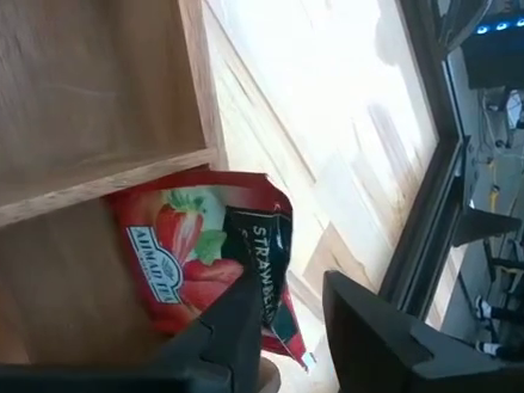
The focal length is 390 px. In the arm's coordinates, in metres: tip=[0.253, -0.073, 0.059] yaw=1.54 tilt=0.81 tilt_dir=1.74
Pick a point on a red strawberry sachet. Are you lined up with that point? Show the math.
Red strawberry sachet: at (204, 220)
Spot straight below the gripper: (282, 278)
Gap right in the image ≈ -0.009 m
Gap up in the image ≈ 0.015 m
Image right, in the arm's axes = (cos(yaw), sin(yaw)) = (cos(1.54), sin(1.54)) = (0.031, 1.000)
Image up, in the arm's axes = (-sin(yaw), cos(yaw)) = (-1.000, 0.031)
Move = gap right · image right + gap up · image up = -0.009 · (0.031, 1.000) + 0.015 · (-1.000, 0.031) = (-0.015, -0.009) m
Target = tip + move = (0.253, -0.073) + (-0.015, -0.009) = (0.238, -0.082) m
Distance to move = √((-0.015)² + (-0.009)²) = 0.017 m
Lined up (within 0.02 m)? 0.017 < 0.02, so yes
